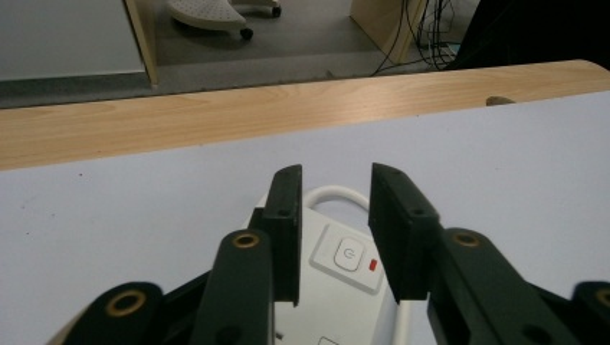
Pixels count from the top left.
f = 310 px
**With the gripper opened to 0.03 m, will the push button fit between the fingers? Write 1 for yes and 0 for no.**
1

